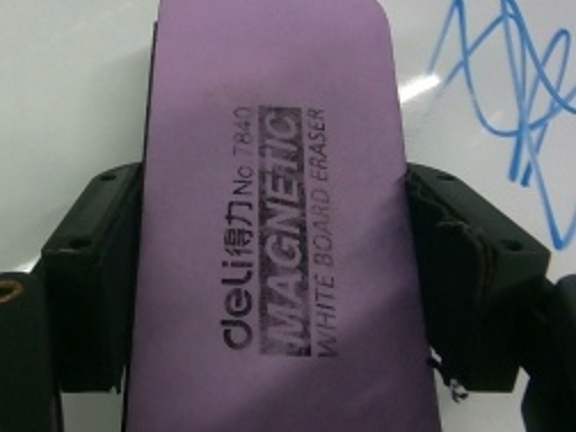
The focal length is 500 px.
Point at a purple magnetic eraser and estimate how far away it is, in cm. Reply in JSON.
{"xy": [280, 371], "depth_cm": 7.6}
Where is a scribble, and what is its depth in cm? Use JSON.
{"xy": [538, 81], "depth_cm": 13.4}
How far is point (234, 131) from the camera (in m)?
0.09
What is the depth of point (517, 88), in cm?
13.3
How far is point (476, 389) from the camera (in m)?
0.07
